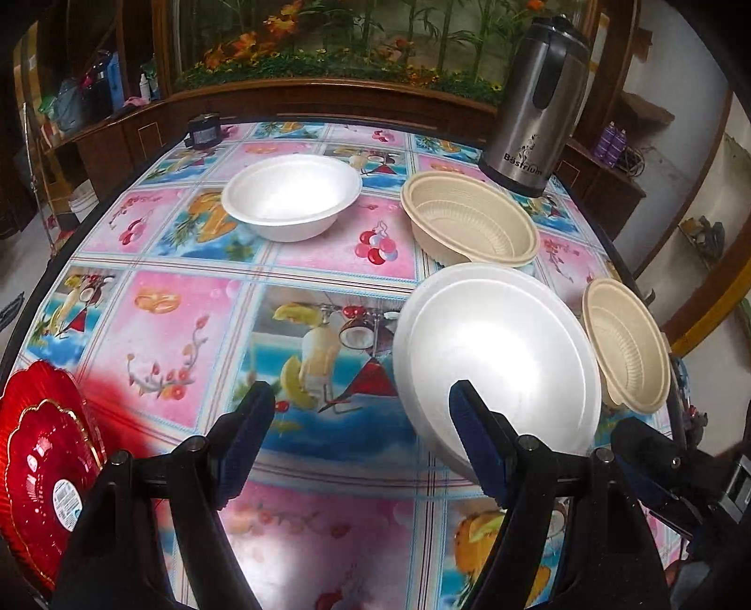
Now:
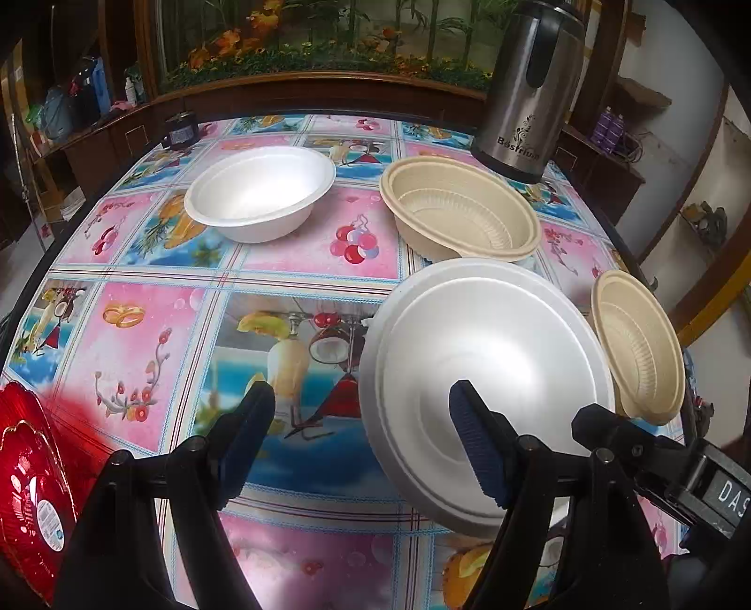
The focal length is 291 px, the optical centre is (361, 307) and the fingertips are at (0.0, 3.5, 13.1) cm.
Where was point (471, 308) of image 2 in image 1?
[479, 307]
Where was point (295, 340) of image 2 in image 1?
[327, 328]
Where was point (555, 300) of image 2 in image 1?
[552, 303]
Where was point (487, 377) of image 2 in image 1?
[493, 369]
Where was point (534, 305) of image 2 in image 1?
[534, 306]
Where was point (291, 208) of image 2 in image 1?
[324, 213]
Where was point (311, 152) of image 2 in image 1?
[335, 161]
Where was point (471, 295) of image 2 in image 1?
[480, 295]
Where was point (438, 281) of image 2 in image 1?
[451, 281]
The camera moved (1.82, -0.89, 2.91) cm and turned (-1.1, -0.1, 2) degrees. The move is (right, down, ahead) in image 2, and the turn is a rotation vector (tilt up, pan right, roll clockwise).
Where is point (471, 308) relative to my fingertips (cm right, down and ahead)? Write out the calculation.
Match in image 1: (479, 307)
Lens distortion: too large to triangulate
Depth by eye ≈ 15.9 cm
Right of the camera ≈ 6.3 cm
Down from the camera ≈ 0.1 cm
Offset = (right, down, depth) − fingertips = (6.3, 0.1, 15.9) − (0.0, 3.5, 13.1) = (6.3, -3.4, 2.8) cm
Between the fingers? no
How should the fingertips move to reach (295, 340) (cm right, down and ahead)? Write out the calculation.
Match in image 1: (327, 328)
Lens distortion: small
Without the rotation = (327, 328) rotated by (1.1, 0.1, -2) degrees = (328, 324)
Disparity in x = 328 − 295 = 33 px
Pixels from centre = 328 − 361 = -33 px
Depth = (focal length × move right − pixels from centre × move ahead) ÷ disparity = (291 × 1.82 − (-33) × 2.91) ÷ 33 = (529.62 − (-96.03)) ÷ 33 = 625.65 ÷ 33 = 19.0 cm
Right of the camera = (x − centre x) × depth ÷ focal length = (295 − 361) × 19.0 ÷ 291 = -4.3 cm
Down from the camera = (y − centre y) × depth ÷ focal length = (340 − 307) × 19.0 ÷ 291 = 2.2 cm
Offset = (right, down, depth) − fingertips = (-4.3, 2.2, 19.0) − (0.0, 3.5, 13.1) = (-4.3, -1.3, 5.9) cm
Between the fingers? no
